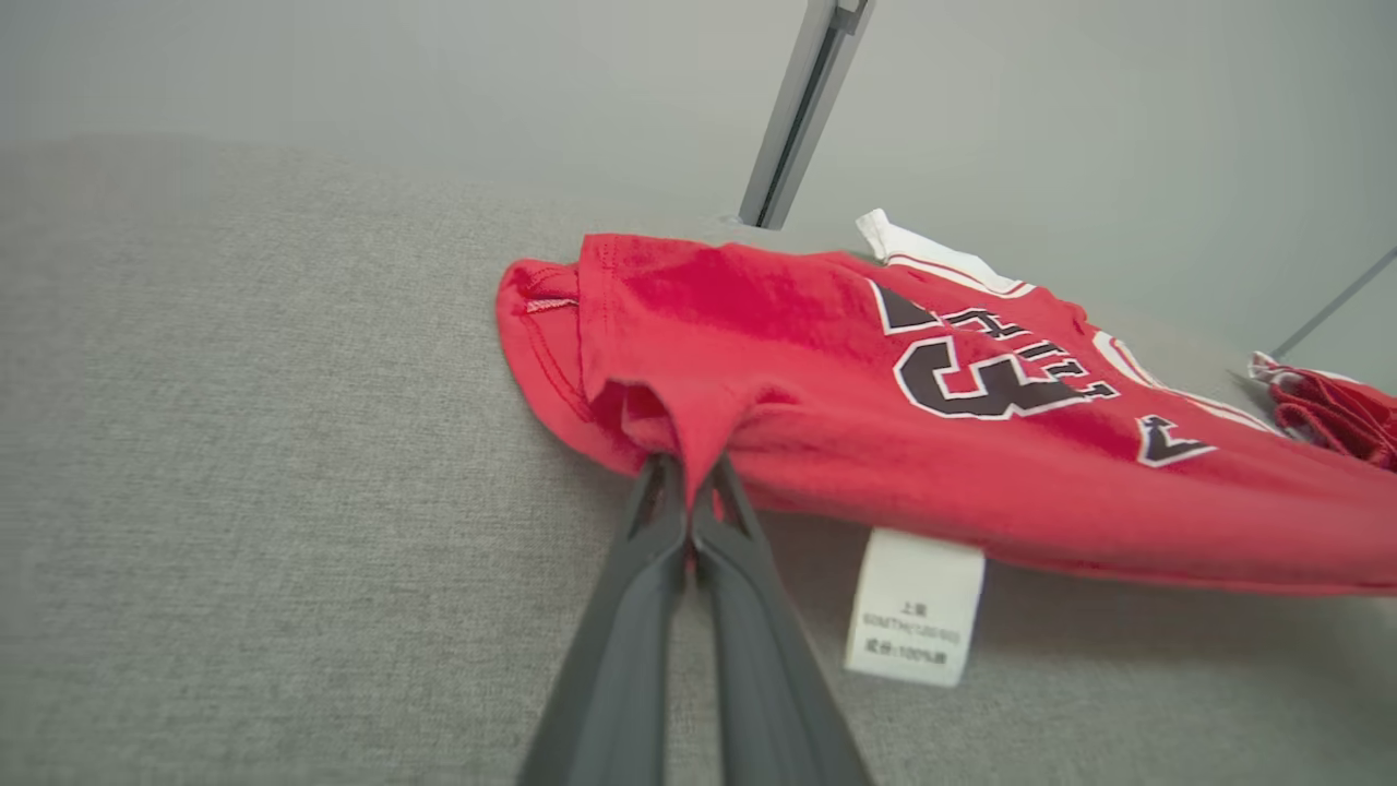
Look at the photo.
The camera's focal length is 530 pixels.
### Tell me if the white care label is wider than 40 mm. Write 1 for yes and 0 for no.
0

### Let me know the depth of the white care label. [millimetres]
118 mm.

